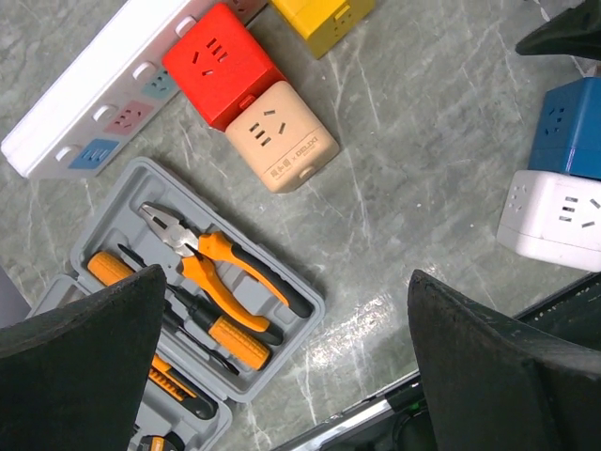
If the camera were pointing due south, would the yellow cube at pixel [322, 19] be west or east of the white cube at pixel [562, 215]?
=> east
After a 90-degree clockwise rotation of the image, is the yellow cube at pixel [322, 19] positioned below or above the white cube at pixel [562, 215]?
=> above
